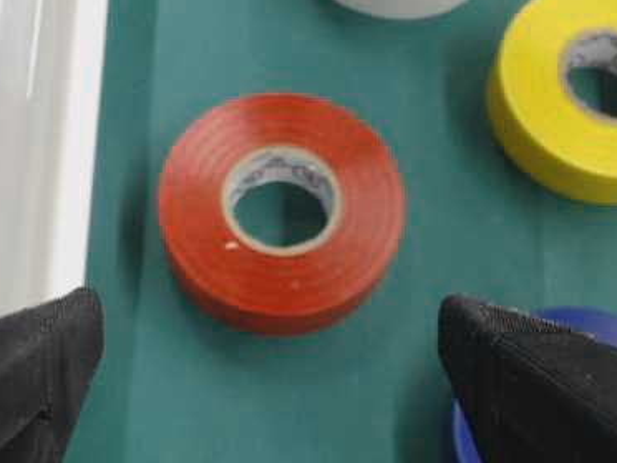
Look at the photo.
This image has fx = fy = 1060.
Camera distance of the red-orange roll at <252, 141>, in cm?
~32.5 centimetres
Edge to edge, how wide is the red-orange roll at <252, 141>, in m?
~0.073 metres
